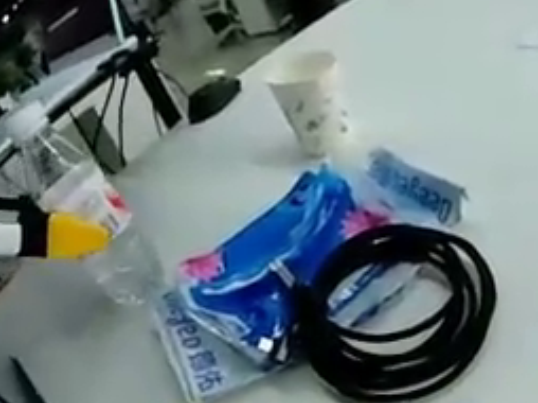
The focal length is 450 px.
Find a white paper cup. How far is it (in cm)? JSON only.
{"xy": [303, 83], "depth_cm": 36.0}
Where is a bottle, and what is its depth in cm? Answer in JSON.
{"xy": [64, 179], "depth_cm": 25.9}
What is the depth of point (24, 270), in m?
0.460
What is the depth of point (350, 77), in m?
0.551
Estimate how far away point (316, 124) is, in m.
0.386
